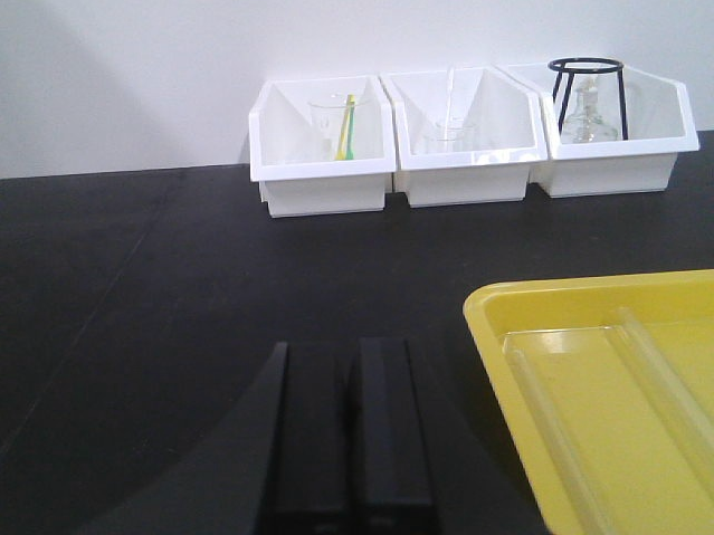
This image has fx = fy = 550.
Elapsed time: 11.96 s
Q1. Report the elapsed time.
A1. The elapsed time is 11.96 s.

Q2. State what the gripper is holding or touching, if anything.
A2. Nothing

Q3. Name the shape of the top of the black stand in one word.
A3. Round

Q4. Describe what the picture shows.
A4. A dark gripper is over a black tabletop with a yellow tray on the right and three white bins holding clear containers and other items along the back.

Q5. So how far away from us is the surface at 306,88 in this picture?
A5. ~29.3 inches

